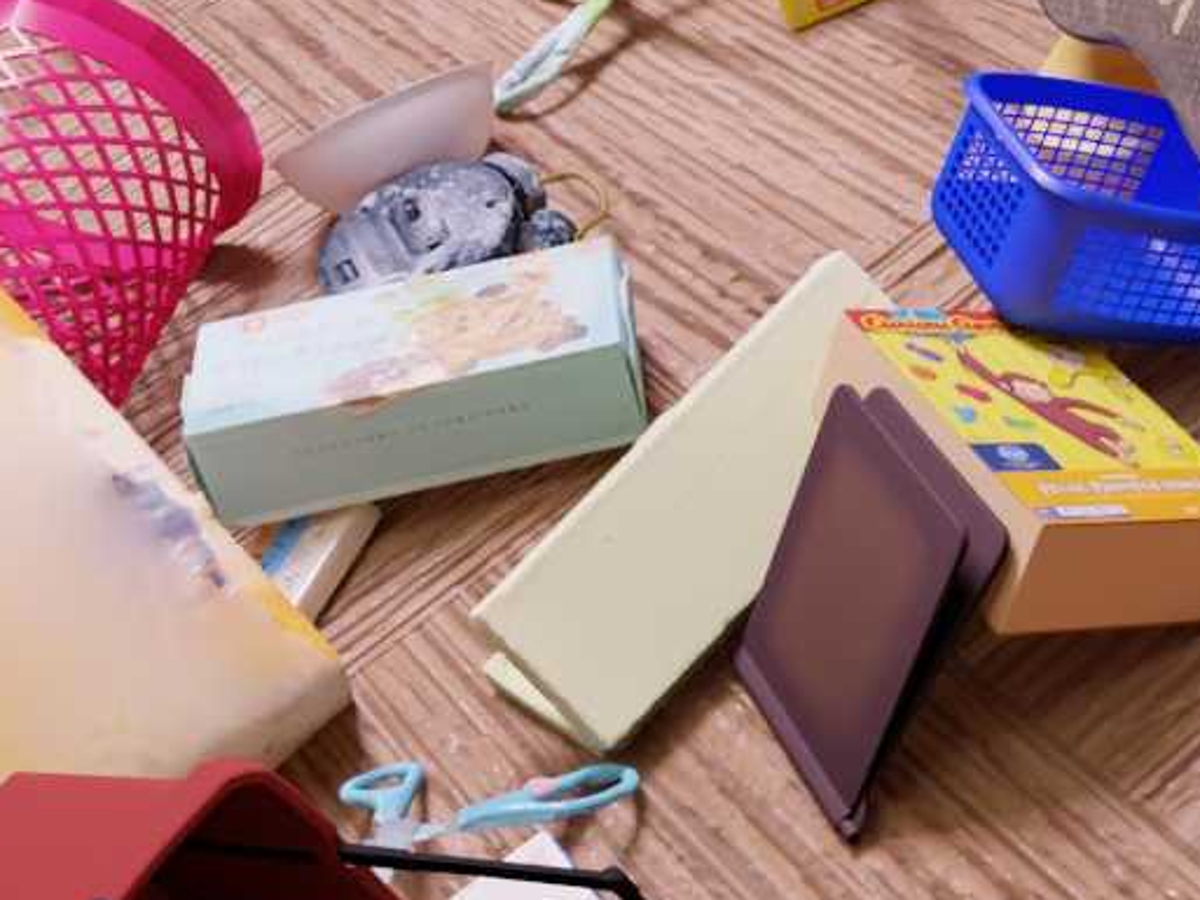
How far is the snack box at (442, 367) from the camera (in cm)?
82.9
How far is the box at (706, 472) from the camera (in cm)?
74.7
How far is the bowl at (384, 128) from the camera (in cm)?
95.3
